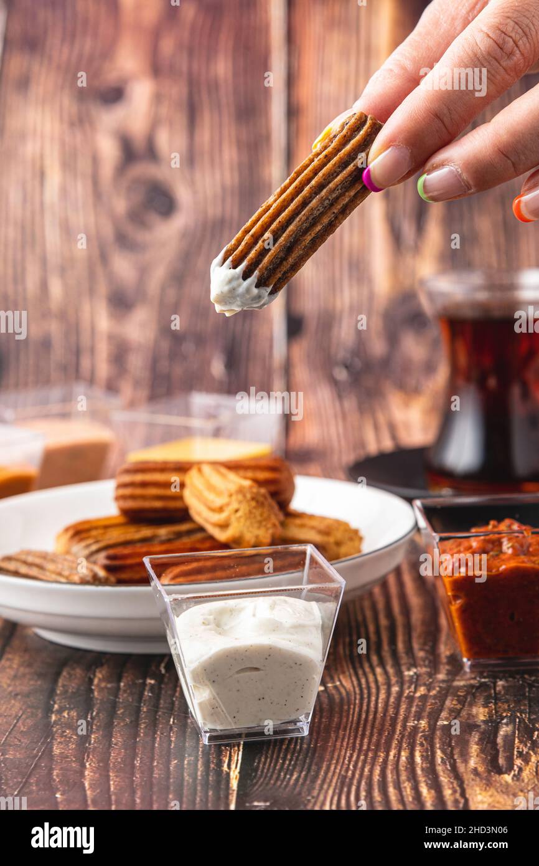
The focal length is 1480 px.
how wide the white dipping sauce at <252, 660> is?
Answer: around 39 millimetres
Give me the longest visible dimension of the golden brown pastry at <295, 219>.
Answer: around 71 millimetres
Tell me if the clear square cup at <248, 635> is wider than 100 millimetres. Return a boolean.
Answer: false
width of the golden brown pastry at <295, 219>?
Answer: around 20 millimetres
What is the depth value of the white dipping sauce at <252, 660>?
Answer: around 412 millimetres
